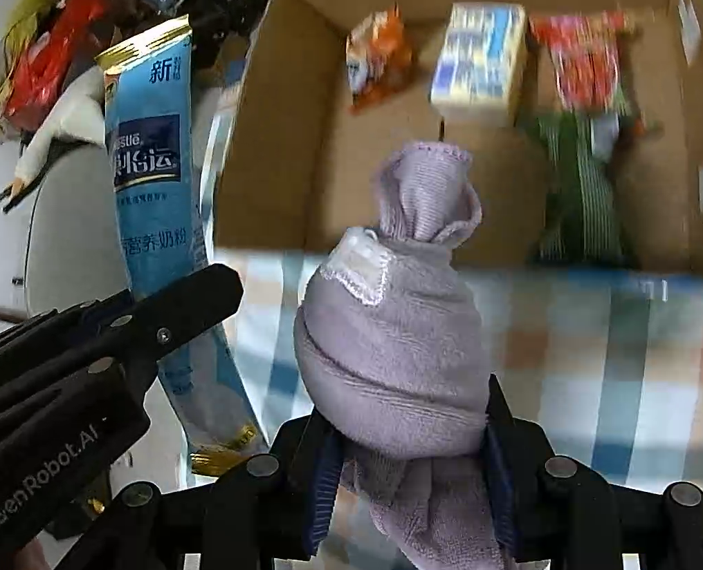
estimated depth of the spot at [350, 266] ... 3.8 in.
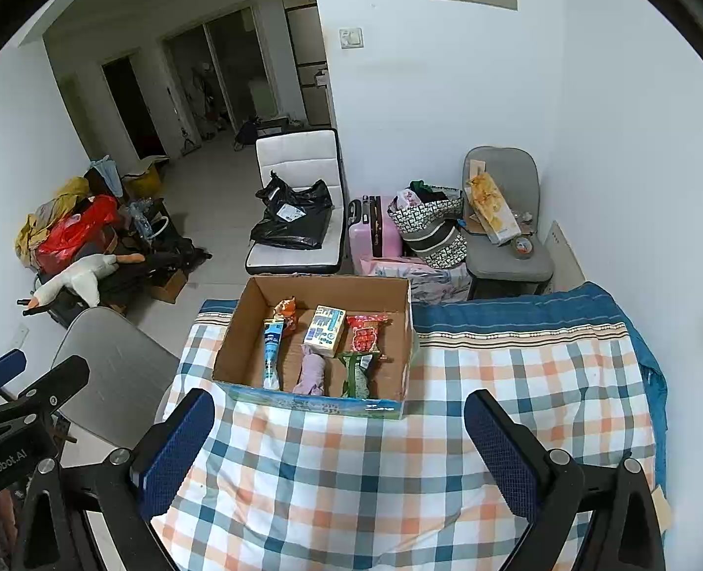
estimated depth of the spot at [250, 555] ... 13.0 in.
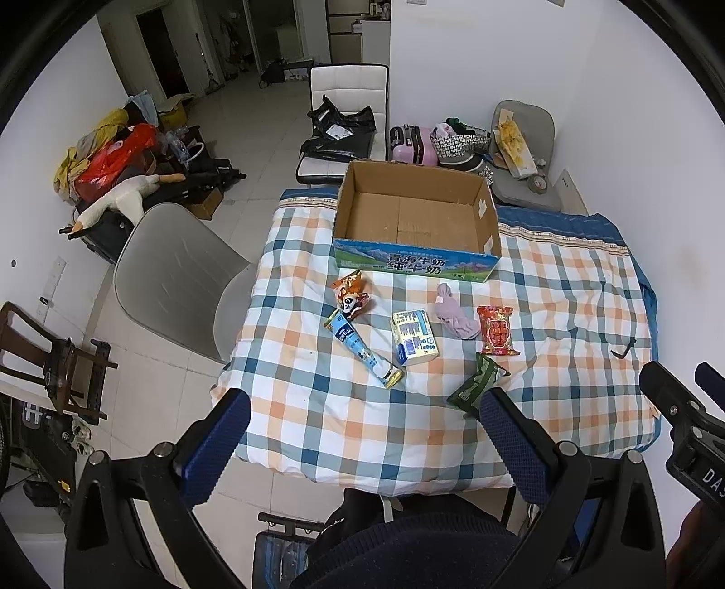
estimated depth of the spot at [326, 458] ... 17.4 in.
